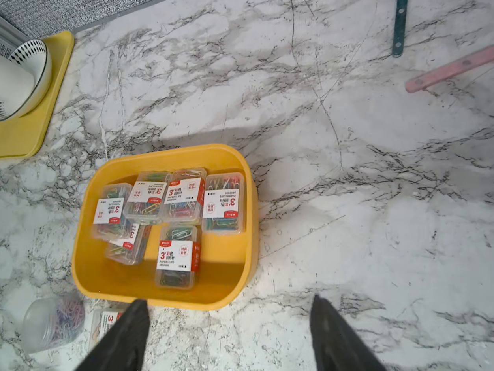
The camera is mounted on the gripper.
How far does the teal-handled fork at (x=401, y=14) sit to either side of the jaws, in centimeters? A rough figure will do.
right by 22
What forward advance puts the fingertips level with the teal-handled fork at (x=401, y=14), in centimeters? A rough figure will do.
32
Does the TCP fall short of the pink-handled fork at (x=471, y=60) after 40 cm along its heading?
no
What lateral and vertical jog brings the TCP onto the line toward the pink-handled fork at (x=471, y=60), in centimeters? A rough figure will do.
right by 26, up by 5
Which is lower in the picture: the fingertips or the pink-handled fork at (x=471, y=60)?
the fingertips
